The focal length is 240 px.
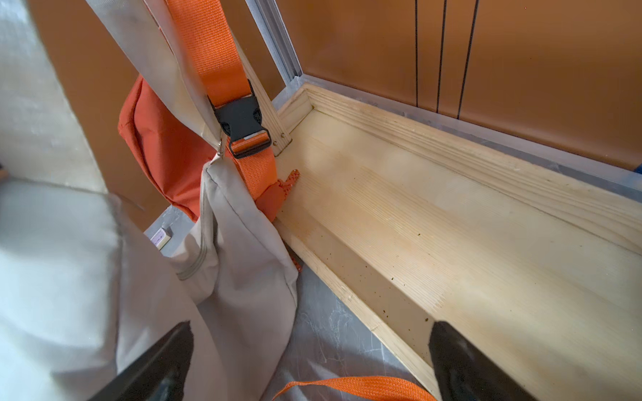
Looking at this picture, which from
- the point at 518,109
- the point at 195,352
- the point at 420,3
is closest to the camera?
the point at 195,352

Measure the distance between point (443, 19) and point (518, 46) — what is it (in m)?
0.090

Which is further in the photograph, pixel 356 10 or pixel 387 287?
pixel 356 10

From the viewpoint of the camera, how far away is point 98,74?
383mm

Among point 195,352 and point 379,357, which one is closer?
point 195,352

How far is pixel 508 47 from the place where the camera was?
0.942 feet

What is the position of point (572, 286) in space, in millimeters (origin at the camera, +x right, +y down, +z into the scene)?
(244, 78, 247)

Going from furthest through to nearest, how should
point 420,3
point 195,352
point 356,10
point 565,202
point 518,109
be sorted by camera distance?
point 356,10 > point 518,109 > point 420,3 > point 565,202 > point 195,352

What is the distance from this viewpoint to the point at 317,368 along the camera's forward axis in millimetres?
286

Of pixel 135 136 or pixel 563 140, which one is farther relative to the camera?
pixel 563 140

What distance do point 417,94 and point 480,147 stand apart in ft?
0.572

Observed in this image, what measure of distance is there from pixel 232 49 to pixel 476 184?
0.316 metres

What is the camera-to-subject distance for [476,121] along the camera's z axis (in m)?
0.389

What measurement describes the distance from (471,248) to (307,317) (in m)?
0.215

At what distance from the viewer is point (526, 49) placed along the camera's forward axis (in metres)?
0.277

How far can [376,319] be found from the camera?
0.244m

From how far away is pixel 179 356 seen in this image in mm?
86

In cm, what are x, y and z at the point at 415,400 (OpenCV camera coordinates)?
(9.0, 17.9, 23.9)

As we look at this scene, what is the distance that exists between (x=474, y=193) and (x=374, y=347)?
0.708 feet

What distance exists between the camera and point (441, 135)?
1.047 ft

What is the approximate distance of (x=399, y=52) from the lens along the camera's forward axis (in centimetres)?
38.6

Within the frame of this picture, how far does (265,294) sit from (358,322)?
4.68 inches

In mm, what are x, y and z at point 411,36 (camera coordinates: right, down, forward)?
(130, -222, 352)
